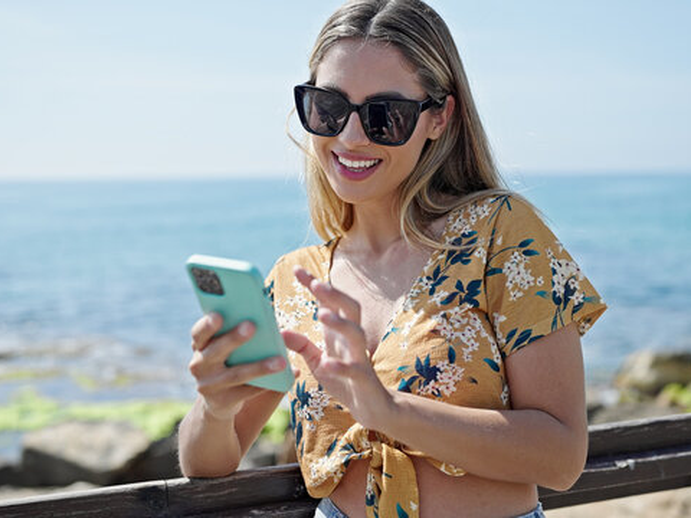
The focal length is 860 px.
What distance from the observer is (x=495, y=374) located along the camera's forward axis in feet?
6.69

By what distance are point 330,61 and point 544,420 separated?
1111mm

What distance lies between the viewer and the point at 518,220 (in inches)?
84.5

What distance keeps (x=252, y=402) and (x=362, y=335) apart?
2.77 ft

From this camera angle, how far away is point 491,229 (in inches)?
85.3

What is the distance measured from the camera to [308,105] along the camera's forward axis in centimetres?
236

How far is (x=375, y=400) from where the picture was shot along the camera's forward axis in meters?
1.75

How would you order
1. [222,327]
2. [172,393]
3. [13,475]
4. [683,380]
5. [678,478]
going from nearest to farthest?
1. [222,327]
2. [678,478]
3. [13,475]
4. [683,380]
5. [172,393]

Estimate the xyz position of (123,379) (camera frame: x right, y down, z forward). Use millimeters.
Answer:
(-4420, 2390, 17237)

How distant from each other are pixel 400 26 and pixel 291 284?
0.78 m

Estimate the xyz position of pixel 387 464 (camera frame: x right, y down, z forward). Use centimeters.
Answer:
(10, 49, 207)

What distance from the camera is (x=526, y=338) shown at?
200 cm

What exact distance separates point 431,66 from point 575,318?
2.60 ft

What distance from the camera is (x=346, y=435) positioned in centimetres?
217

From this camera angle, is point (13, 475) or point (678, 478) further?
point (13, 475)

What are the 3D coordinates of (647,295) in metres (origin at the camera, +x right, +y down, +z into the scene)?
(9.38, 1.14, 26.61)

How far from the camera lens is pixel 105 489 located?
2.12 metres

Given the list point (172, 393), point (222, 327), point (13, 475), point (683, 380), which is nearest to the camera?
point (222, 327)

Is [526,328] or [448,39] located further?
[448,39]

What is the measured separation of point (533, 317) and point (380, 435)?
0.47 metres

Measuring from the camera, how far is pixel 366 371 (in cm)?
171

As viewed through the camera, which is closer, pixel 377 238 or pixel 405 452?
pixel 405 452

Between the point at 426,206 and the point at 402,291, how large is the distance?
0.27 meters
